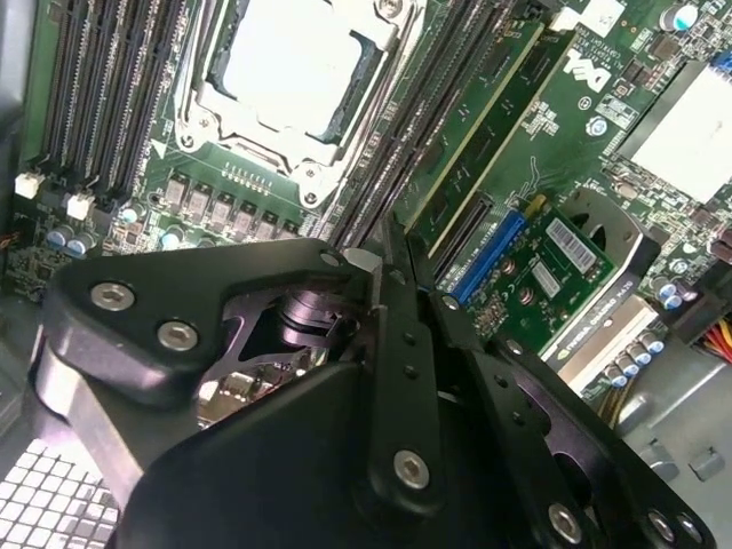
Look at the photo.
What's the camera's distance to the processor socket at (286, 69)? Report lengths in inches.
6.6 inches
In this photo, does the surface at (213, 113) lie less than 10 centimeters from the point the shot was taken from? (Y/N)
N
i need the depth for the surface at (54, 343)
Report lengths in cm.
6.8 centimeters
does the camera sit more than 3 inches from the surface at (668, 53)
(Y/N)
Y
